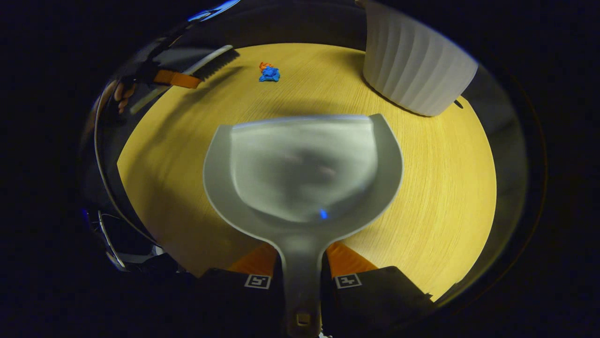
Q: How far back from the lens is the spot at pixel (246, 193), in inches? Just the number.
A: 6.2
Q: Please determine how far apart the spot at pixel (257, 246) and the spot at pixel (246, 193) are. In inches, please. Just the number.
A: 2.7
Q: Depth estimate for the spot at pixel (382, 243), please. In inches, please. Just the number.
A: 5.0
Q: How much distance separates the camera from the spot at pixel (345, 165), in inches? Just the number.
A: 6.1
